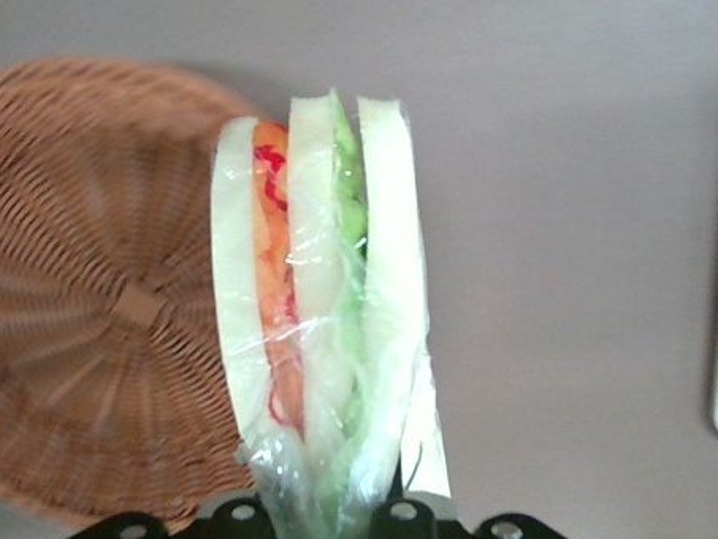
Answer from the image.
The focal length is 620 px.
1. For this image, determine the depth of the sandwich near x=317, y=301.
The depth is 5.3 in.
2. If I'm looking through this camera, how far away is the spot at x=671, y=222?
About 15.0 in.
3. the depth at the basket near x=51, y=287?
Its depth is about 15.3 in.
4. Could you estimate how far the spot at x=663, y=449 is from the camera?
Approximately 17.2 in.
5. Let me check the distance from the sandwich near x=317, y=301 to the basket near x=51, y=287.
Best guess: 12.3 in.
